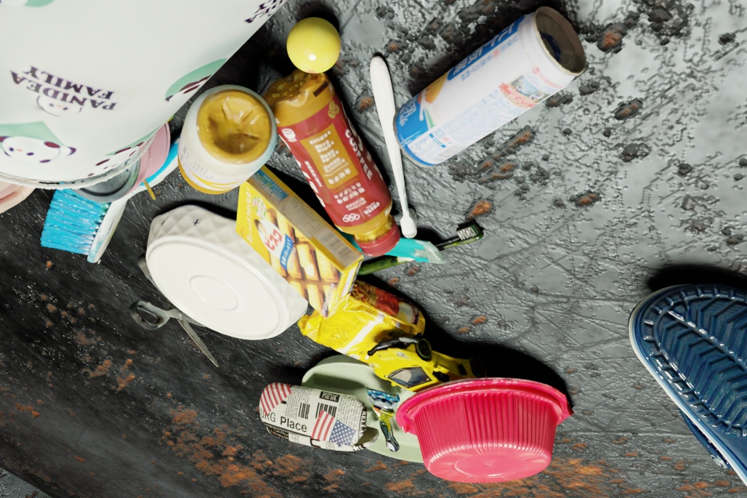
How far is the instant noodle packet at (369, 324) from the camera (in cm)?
73.4
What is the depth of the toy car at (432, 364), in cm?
72.0
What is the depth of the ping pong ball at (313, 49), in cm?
49.5
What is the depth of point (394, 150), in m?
0.55
